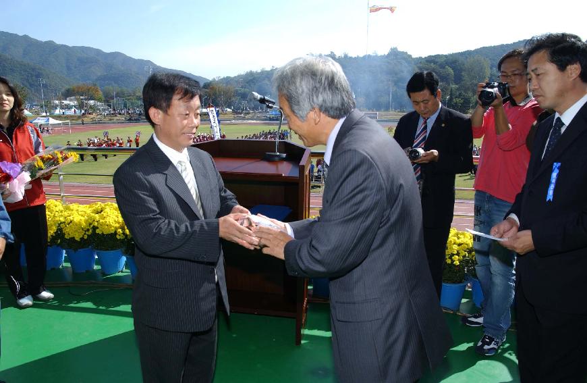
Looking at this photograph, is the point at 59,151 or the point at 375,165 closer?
the point at 375,165

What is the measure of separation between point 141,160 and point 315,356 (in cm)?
191

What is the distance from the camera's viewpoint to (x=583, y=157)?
1.69 meters

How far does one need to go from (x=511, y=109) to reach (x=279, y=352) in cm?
243

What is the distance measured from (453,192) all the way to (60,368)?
307cm

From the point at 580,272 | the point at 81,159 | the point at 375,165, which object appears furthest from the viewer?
the point at 81,159

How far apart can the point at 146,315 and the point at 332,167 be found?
116 centimetres

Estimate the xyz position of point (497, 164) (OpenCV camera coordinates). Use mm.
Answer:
(1458, -193, 2873)

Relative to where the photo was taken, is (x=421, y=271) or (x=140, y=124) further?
(x=140, y=124)

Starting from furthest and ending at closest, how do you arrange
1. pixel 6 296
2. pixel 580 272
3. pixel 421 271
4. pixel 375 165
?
pixel 6 296 → pixel 580 272 → pixel 421 271 → pixel 375 165

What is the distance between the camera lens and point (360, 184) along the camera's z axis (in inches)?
49.0

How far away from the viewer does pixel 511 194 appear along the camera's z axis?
280cm

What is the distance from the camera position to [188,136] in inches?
73.6

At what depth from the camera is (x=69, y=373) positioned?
2.67 metres

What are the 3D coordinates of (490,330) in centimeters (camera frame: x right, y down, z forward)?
(145, 102, 296)

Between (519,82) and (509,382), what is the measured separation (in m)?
2.02

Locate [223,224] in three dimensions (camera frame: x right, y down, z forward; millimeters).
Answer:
(-301, 143, 1736)

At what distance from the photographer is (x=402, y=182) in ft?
4.30

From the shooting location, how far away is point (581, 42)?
178 centimetres

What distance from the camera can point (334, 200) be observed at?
1299 mm

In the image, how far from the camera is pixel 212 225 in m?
1.74

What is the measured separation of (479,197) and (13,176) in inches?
131

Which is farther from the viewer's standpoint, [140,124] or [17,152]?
[140,124]
